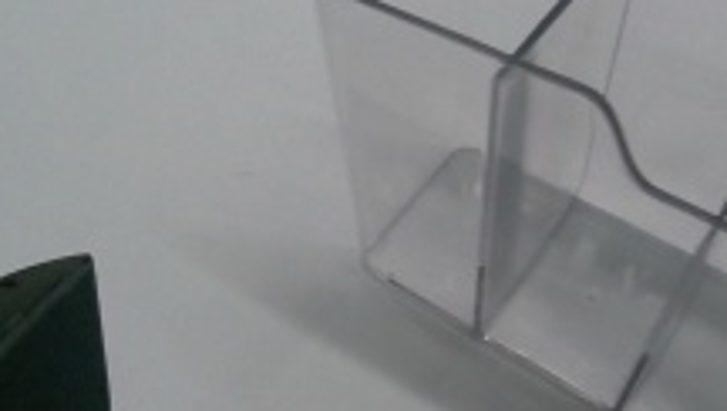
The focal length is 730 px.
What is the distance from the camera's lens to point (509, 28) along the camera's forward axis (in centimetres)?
18.9

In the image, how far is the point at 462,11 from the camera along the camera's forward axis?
0.611ft

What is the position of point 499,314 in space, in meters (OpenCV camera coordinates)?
(0.035, 0.028, 0.186)

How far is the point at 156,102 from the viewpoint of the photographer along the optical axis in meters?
0.271

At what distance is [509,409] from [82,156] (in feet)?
0.555

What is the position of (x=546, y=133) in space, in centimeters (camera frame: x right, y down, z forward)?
(3.1, -1.2, 12.4)

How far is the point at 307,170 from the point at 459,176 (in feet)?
0.334

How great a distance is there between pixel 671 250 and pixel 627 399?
0.204ft

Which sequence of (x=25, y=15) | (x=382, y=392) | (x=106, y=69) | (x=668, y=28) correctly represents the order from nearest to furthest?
(x=668, y=28)
(x=382, y=392)
(x=106, y=69)
(x=25, y=15)

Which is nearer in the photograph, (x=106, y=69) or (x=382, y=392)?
(x=382, y=392)

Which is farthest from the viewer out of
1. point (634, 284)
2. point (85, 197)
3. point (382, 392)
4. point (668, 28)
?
point (85, 197)

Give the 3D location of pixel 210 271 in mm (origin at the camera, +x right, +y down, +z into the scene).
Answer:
(-47, 20, 224)

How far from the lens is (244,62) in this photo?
0.918ft

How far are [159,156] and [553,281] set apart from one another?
15.2cm

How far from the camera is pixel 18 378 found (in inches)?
2.83

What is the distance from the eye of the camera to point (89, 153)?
25.9 centimetres

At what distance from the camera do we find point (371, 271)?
0.218 metres

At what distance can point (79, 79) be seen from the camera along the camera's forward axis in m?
0.283

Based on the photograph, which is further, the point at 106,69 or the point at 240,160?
the point at 106,69

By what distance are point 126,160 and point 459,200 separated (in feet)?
0.469

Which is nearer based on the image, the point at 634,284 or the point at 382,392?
the point at 634,284

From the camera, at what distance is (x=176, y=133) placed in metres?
0.261

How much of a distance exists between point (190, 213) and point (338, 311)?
0.063m
